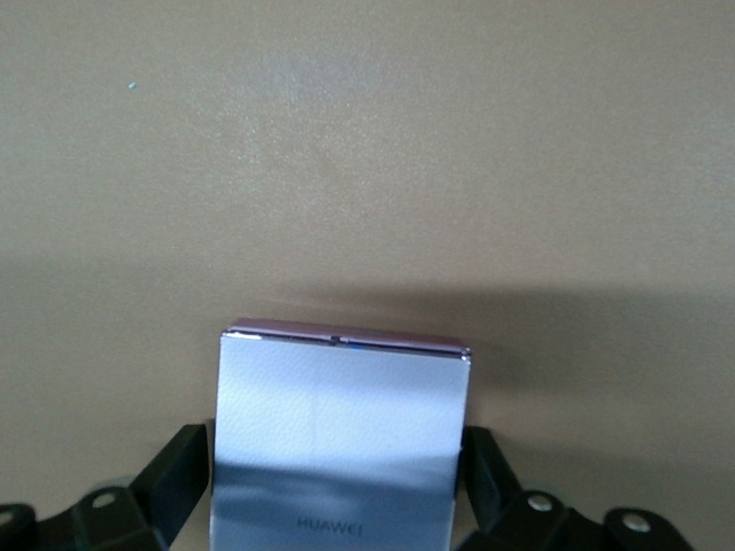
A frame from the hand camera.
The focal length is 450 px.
### Length of the straight line joining pixel (x=138, y=429) and the phone at (x=340, y=441)? Round it.
8 cm

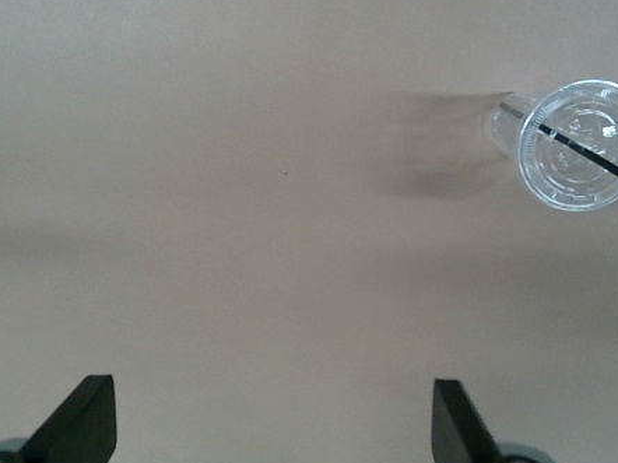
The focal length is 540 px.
### Length of the straight line joining pixel (x=344, y=125) and pixel (x=583, y=70)? Round it.
24 cm

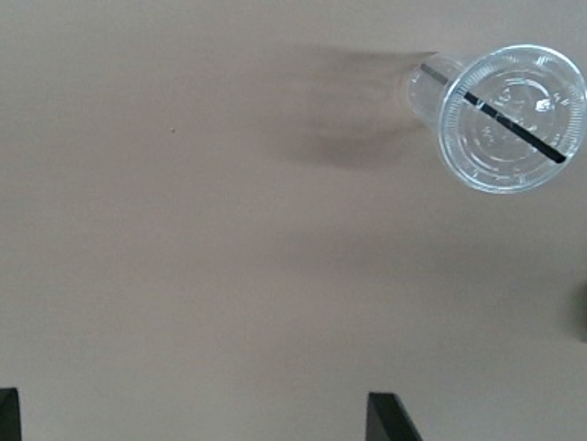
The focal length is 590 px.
### Length of the straight line joining pixel (x=319, y=84) and pixel (x=511, y=106)? Round it.
17 cm

